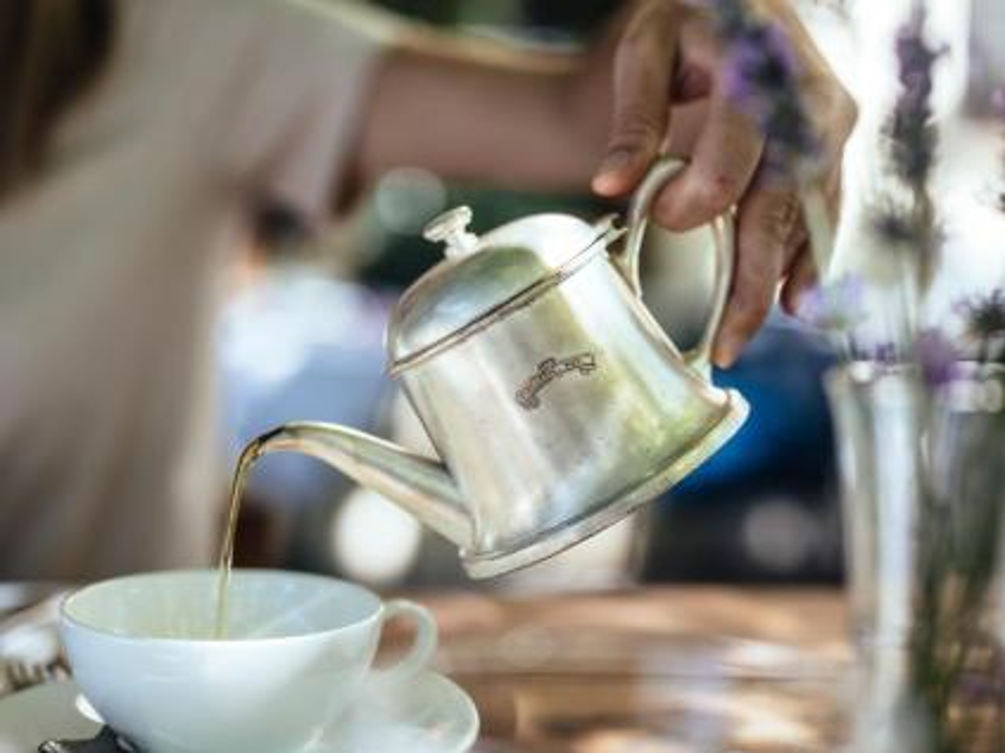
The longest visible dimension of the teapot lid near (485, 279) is 8.6 centimetres.
